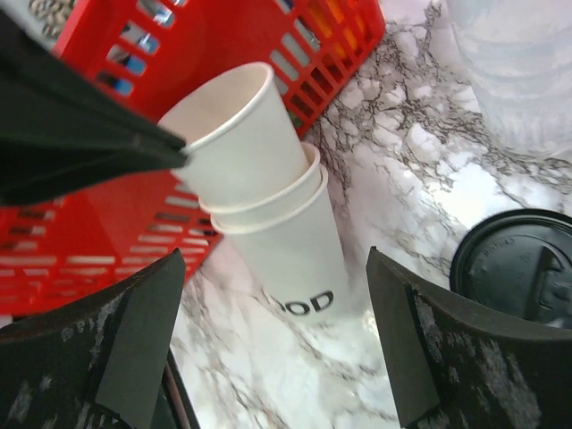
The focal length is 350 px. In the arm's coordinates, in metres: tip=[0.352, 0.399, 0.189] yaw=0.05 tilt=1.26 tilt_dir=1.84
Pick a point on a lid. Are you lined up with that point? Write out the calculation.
Lid: at (511, 265)
Spot straight below the gripper: (401, 293)
Gap right in the picture: about 0.082 m
Gap up in the picture: about 0.012 m
Picture right, in the arm's axes = (cos(yaw), sin(yaw)) = (cos(0.05), sin(0.05)) = (0.999, 0.050)
Picture up, in the arm's axes = (-sin(yaw), cos(yaw)) = (-0.050, 0.999)
Move = gap right * picture right + gap up * picture up = 0.082 * (0.999, 0.050) + 0.012 * (-0.050, 0.999) = (0.081, 0.016) m
Goal = tip + move = (0.352, 0.399) + (0.081, 0.016) = (0.433, 0.415) m
Length of the move = sqrt(0.081^2 + 0.016^2) = 0.083 m
Lined up (within 0.02 m)? 0.083 >= 0.02, so no
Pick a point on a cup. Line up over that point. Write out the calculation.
Cup: at (245, 152)
Spot straight below the gripper: (401, 293)
Gap right in the picture: about -0.023 m
Gap up in the picture: about 0.063 m
Picture right, in the arm's axes = (cos(yaw), sin(yaw)) = (cos(0.05), sin(0.05)) = (0.999, 0.050)
Picture up, in the arm's axes = (-sin(yaw), cos(yaw)) = (-0.050, 0.999)
Move = gap right * picture right + gap up * picture up = -0.023 * (0.999, 0.050) + 0.063 * (-0.050, 0.999) = (-0.026, 0.062) m
Goal = tip + move = (0.352, 0.399) + (-0.026, 0.062) = (0.326, 0.461) m
Length of the move = sqrt((-0.026)^2 + 0.062^2) = 0.067 m
Lined up to begin with (within 0.02 m)? 0.067 >= 0.02, so no
